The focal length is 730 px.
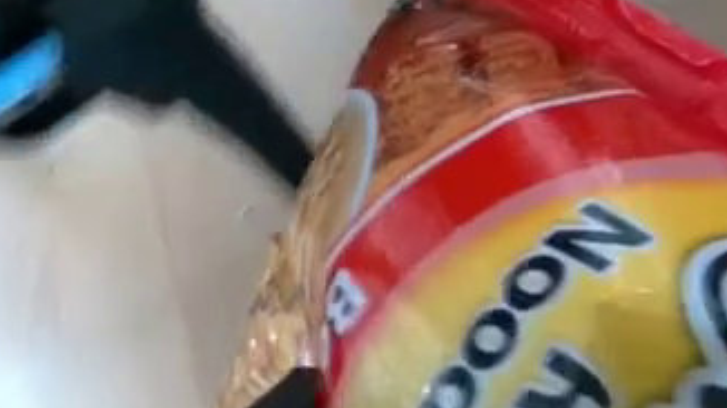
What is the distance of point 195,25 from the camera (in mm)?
149

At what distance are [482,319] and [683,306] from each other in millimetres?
19

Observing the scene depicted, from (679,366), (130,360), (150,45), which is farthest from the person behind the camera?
(130,360)

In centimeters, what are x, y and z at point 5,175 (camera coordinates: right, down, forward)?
(-16.9, -1.3, 33.8)

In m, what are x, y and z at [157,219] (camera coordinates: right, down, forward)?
(-0.071, 0.006, 0.248)

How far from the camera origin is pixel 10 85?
15.1 cm

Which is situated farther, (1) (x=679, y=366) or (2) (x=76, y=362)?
(2) (x=76, y=362)

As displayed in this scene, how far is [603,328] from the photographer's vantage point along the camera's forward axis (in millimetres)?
67

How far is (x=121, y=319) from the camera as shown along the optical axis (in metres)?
0.23

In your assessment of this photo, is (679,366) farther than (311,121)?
No

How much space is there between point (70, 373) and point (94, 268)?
0.04 meters

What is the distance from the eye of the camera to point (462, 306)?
0.08m

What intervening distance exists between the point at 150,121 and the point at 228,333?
0.12 meters

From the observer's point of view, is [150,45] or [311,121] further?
[311,121]

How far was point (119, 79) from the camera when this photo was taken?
0.15 metres

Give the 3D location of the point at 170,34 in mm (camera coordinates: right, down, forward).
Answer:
(-39, -34, 148)

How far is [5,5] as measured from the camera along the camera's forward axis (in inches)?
5.51

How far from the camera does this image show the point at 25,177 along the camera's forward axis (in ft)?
1.06

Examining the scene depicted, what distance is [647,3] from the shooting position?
0.600 ft

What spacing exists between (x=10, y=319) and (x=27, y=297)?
11mm

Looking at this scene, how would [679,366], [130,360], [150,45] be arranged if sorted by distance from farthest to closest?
[130,360], [150,45], [679,366]

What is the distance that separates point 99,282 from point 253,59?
98 mm

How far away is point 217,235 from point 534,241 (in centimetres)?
16.2
